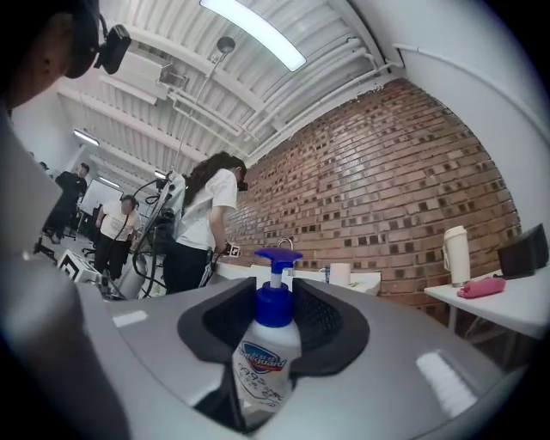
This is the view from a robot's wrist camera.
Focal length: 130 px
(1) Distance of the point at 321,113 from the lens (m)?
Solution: It's about 1.199 m away.
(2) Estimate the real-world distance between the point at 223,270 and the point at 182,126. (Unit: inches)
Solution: 106.6 in or so.
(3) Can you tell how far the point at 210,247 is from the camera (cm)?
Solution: Depth: 52.5 cm.
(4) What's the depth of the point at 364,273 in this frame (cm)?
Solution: Maybe 52.5 cm.
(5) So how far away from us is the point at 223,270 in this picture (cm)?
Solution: Its depth is about 55.0 cm.
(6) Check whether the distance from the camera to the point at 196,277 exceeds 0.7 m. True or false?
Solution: False
